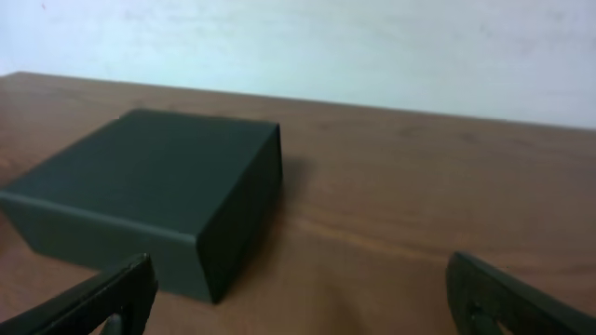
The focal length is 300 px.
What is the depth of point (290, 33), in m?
0.572
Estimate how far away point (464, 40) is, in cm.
48.1
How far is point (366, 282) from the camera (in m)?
0.265
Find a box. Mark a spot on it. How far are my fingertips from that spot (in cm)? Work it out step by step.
Where the fingertips would meet: pixel (294, 277), depth: about 9.5 cm
Box: pixel (160, 189), depth: about 25.0 cm
Forward = object depth - fingertip depth = 25.0 - 9.5 = 15.5 cm
Right of the fingertips: about -11.1 cm
Down from the fingertips: about -1.6 cm
Straight-line distance = sqrt(forward^2 + right^2 + down^2) = sqrt(15.5^2 + (-11.1)^2 + (-1.6)^2) = 19.1 cm
